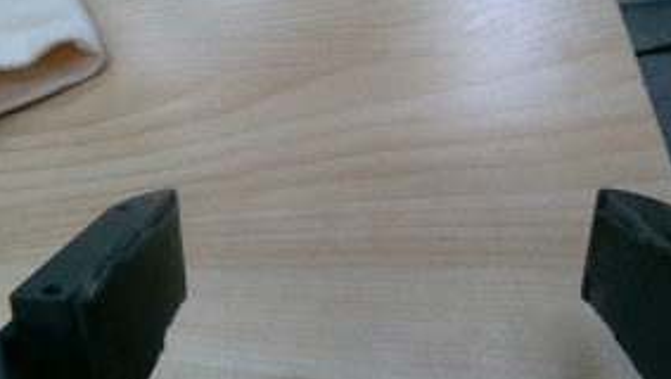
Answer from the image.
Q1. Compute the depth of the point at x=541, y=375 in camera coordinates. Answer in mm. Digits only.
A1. 108

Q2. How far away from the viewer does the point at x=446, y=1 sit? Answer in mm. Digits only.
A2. 201

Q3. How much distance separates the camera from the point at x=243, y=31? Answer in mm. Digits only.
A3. 217

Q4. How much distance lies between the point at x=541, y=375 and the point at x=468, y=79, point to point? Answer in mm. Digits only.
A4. 98

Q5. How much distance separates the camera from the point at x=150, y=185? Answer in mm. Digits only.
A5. 169

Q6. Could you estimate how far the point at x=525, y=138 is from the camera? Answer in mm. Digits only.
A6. 149

